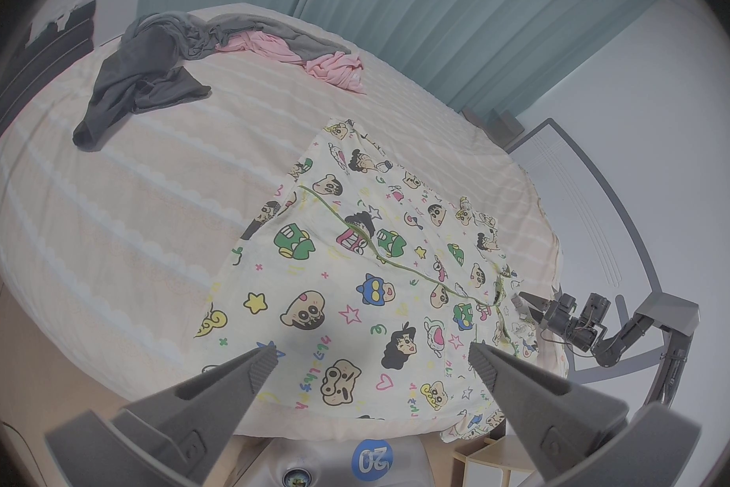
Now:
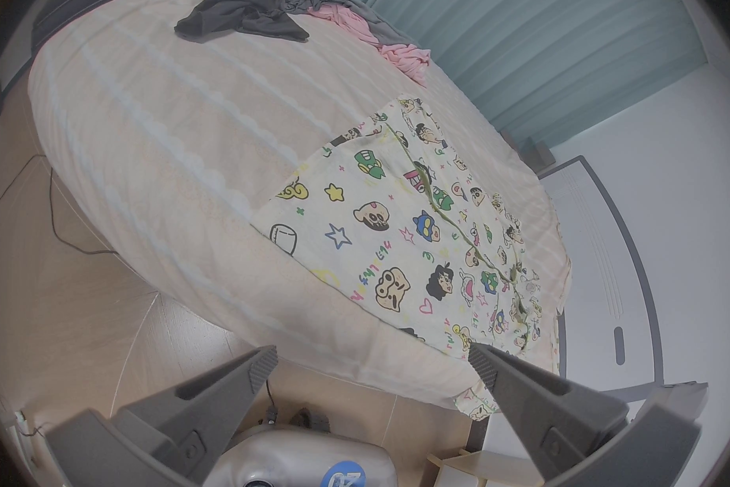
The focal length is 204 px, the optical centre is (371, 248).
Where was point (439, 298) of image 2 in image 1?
[399, 366]
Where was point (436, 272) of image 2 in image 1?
[393, 340]
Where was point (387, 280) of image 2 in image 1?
[332, 377]
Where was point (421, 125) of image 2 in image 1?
[357, 152]
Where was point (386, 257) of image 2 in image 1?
[327, 354]
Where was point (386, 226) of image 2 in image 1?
[320, 318]
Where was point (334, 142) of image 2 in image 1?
[245, 235]
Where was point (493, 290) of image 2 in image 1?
[469, 324]
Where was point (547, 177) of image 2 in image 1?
[518, 149]
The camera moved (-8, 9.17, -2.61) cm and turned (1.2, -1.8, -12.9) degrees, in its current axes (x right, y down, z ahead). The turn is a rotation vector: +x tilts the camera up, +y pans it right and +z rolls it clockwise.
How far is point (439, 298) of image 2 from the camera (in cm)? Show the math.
Same point in image 1: (399, 366)
Lens distortion: too large to triangulate
Depth by eye ~ 25.5 cm
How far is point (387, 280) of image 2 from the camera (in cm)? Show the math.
Same point in image 1: (332, 377)
Lens distortion: too large to triangulate
Depth by eye ~ 21.6 cm
